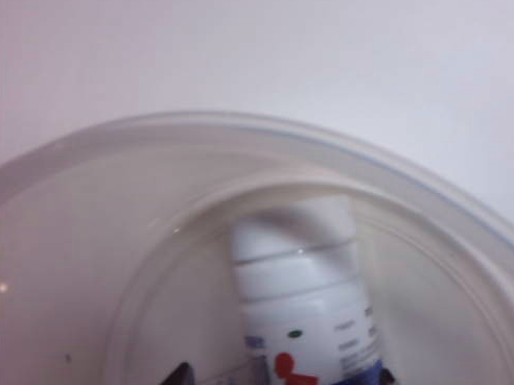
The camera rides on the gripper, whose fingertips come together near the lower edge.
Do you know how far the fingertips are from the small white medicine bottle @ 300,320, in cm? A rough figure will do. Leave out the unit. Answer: 1
